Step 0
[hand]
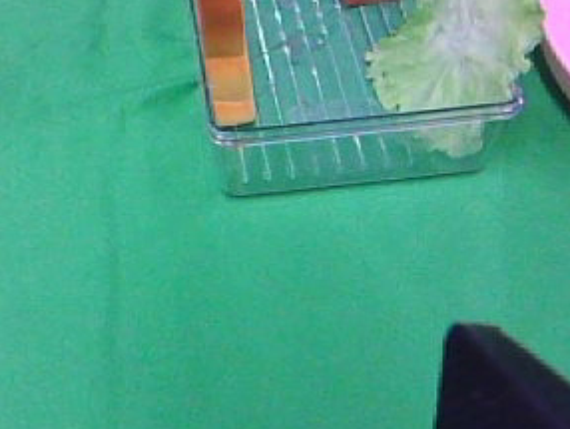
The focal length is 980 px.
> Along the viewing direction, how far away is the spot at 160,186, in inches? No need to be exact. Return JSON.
{"result_in": 18}
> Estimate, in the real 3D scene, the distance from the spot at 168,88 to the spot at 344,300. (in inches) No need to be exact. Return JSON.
{"result_in": 6}
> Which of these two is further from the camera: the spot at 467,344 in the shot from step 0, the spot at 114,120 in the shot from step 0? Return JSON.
{"result": "spot at 114,120 in the shot from step 0"}
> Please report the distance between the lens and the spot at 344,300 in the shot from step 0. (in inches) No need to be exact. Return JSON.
{"result_in": 16}
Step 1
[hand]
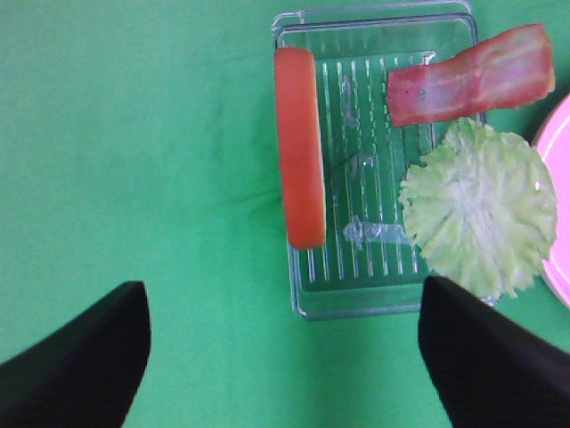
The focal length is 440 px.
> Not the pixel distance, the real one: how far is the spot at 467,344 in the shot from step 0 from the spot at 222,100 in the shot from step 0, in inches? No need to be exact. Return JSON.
{"result_in": 12}
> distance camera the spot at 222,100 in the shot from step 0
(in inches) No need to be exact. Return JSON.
{"result_in": 16}
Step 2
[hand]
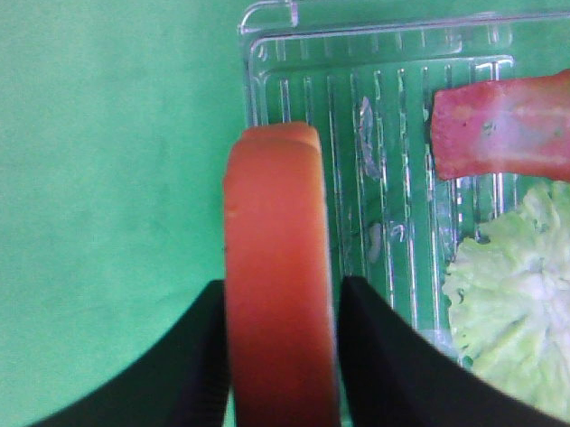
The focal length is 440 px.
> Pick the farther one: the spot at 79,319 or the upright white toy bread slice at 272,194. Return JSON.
{"result": "spot at 79,319"}
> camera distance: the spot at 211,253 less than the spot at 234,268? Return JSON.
{"result": false}
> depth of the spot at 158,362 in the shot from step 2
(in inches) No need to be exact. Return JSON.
{"result_in": 3}
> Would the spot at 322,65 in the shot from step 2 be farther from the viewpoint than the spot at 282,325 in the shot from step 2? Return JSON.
{"result": true}
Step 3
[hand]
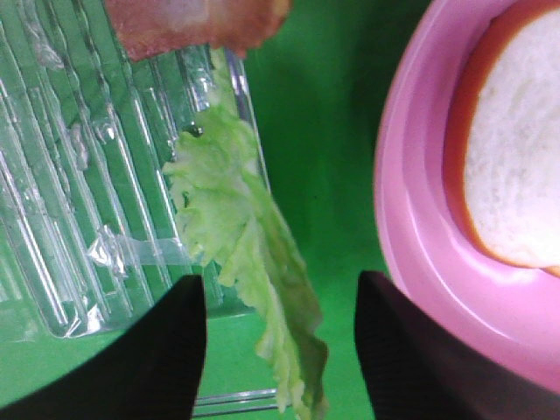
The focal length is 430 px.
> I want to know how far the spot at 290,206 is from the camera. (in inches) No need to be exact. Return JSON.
{"result_in": 7}
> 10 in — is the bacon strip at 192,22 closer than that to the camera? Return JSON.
{"result": true}
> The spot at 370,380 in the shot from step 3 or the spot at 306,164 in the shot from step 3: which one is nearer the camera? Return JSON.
{"result": "spot at 370,380 in the shot from step 3"}
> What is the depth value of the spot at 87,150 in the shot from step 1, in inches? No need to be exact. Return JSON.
{"result_in": 13}
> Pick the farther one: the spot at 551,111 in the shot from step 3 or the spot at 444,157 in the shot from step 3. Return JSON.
{"result": "spot at 444,157 in the shot from step 3"}
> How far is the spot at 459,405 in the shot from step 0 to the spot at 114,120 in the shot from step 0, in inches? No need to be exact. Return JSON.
{"result_in": 15}
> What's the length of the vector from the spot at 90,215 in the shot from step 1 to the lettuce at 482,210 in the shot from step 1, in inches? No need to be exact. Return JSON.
{"result_in": 11}
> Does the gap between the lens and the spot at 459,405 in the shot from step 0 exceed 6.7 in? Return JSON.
{"result": false}
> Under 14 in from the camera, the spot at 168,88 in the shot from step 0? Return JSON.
{"result": false}
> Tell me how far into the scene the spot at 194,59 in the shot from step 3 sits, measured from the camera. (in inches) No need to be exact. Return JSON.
{"result_in": 7}
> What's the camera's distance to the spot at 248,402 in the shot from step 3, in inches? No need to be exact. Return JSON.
{"result_in": 9}
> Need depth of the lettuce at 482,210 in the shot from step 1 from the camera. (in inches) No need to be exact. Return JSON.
{"result_in": 11}
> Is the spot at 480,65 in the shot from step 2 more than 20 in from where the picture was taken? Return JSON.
{"result": false}
